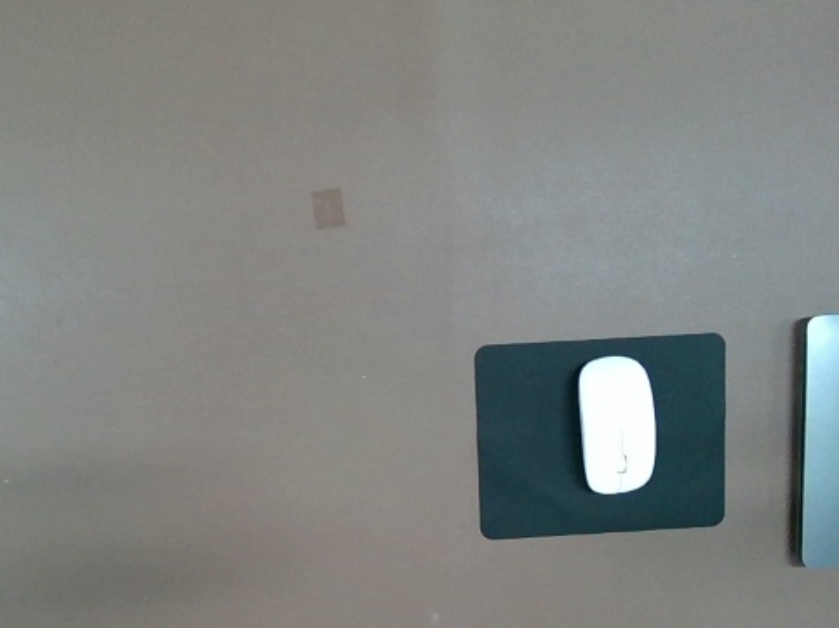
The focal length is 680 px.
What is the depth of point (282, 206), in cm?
53.3
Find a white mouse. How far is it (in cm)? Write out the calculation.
Pixel: (617, 395)
Edges: (613, 356), (622, 492)
Apparent size = √((622 - 613)² + (492 - 356)²) = 136 px
Real size ≈ 11.0 cm
Depth = focal length · real size / apparent size = 680 · 11.0 / 136 = 55.0 cm
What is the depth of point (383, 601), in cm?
56.8
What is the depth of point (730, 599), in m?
0.570
